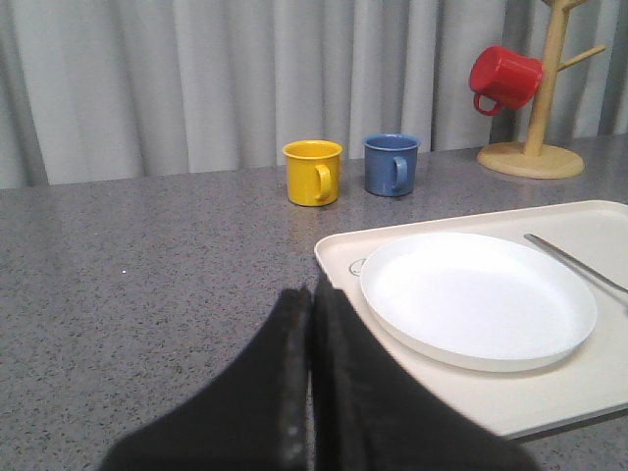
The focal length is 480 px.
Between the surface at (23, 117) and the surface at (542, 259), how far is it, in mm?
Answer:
686 millimeters
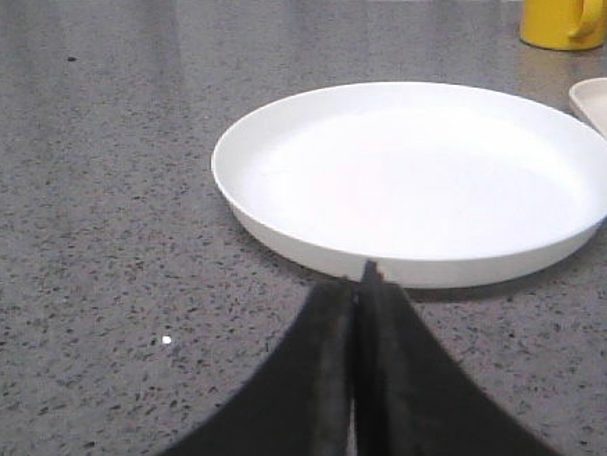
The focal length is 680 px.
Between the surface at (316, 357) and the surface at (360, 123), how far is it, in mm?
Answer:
303 millimeters
